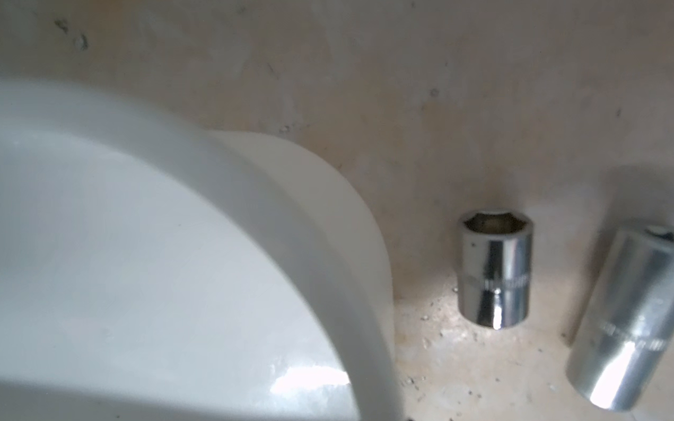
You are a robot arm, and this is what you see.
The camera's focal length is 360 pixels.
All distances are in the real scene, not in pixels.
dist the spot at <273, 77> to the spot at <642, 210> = 4 inches.
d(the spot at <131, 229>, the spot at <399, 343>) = 4 inches.
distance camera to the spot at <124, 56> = 5 inches.
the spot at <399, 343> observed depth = 5 inches.
